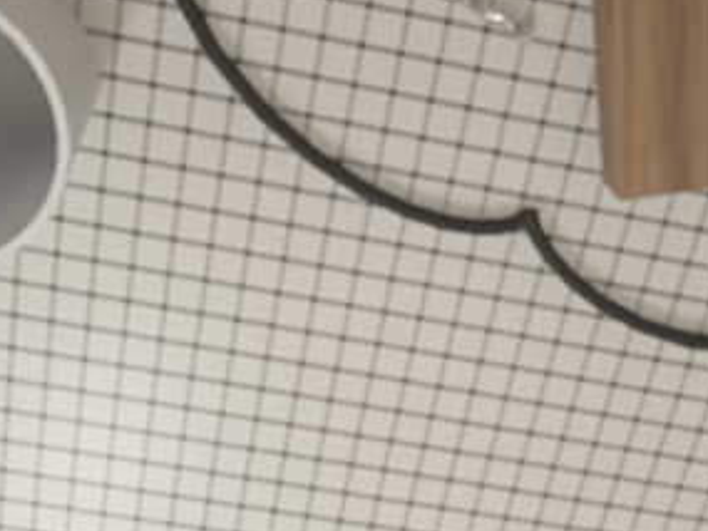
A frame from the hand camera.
distance camera the block near [667, 78]
[centimeters]
37.9 cm
What's nearer the camera in this picture, the spot at pixel [694, 482] or the spot at pixel [140, 55]?
the spot at pixel [140, 55]
How far away from the viewer does the spot at pixel [582, 234] sit? [centimeters]
43.1 cm
I want to know how far the spot at pixel [612, 388] is from the camera. [centimeters]
45.4 cm
